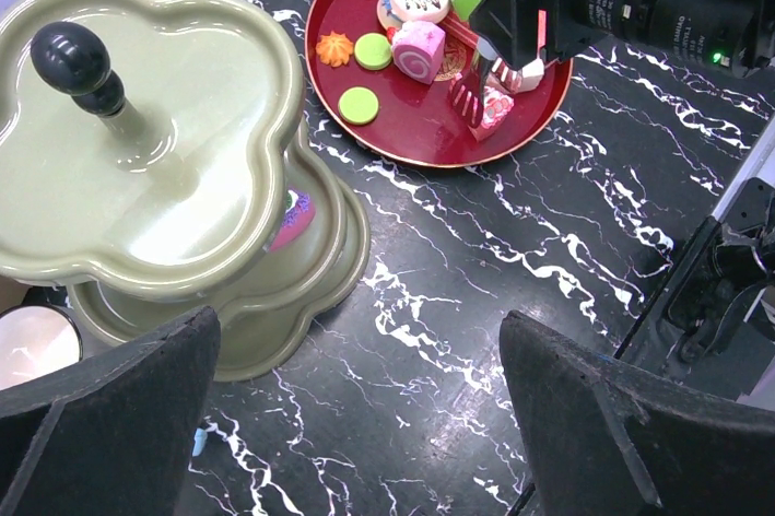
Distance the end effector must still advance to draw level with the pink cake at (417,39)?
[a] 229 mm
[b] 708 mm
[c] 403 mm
c
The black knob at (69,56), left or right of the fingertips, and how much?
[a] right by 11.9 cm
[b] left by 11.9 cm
b
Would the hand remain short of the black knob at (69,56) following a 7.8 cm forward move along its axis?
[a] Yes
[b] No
a
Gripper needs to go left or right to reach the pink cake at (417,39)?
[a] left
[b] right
b
